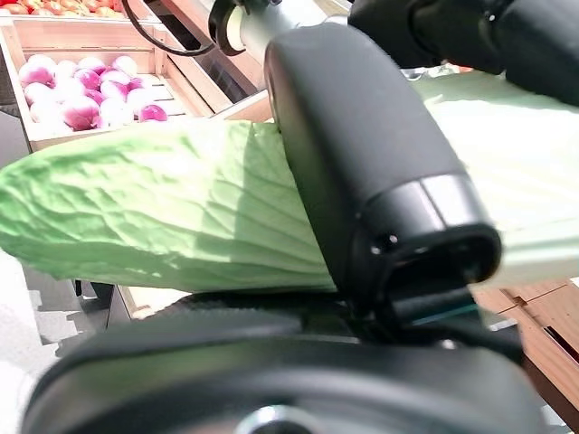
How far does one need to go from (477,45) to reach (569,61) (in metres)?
0.03

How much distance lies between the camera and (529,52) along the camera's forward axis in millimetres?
87

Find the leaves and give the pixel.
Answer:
(163,218)

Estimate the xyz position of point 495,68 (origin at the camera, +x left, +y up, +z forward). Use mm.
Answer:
(-75, 52, 99)

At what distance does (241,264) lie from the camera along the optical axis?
0.07 metres

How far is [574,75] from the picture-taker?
8.0 centimetres

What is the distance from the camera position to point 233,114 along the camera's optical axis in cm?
43.2

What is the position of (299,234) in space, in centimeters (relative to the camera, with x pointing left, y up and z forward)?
(-0.4, -0.6, 7.1)

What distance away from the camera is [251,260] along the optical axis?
71 millimetres

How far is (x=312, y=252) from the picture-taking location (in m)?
0.07

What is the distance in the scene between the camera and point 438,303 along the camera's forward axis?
2.05 inches

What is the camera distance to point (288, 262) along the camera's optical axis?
0.234 ft
